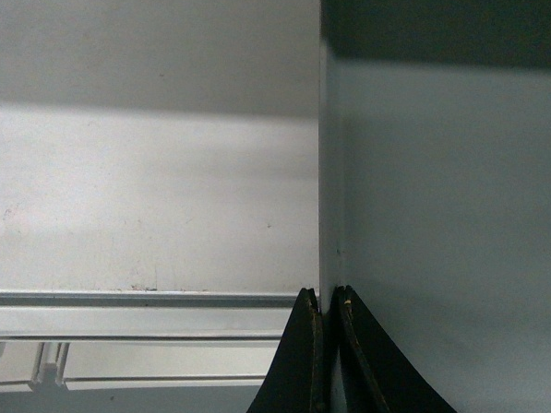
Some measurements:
Pixel 209,124 lies at roughly 0.263 metres from the camera.
The picture puts pixel 155,32 at a depth of 0.303 metres.
Taking depth into account, pixel 96,17 and pixel 155,32 are 0.049 metres apart.
The estimated depth of pixel 365,10 from the camera is 0.136 metres.
Comparing how far pixel 481,63 and pixel 518,396 are from the camera, the farther is pixel 481,63.
Straight-line distance, pixel 209,124 to pixel 518,396: 0.228 metres.
The camera's distance to pixel 96,17 comes out to 0.307 metres.
